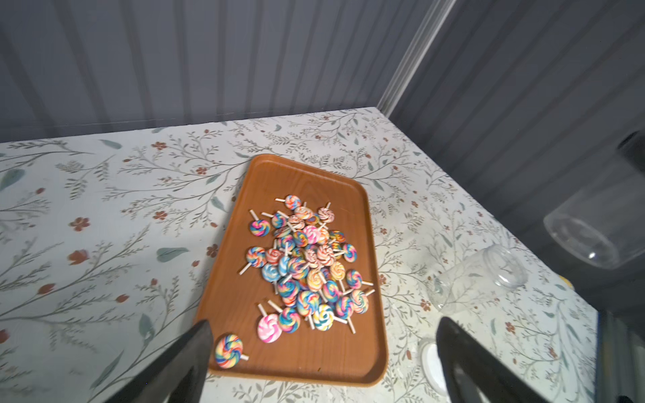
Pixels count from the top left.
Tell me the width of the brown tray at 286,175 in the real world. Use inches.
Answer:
about 8.9 inches
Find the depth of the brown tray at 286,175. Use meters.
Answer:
about 0.402 meters
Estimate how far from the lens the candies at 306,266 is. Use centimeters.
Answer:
about 29.1 centimeters
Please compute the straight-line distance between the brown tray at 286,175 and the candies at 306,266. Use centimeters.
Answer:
about 16.9 centimeters
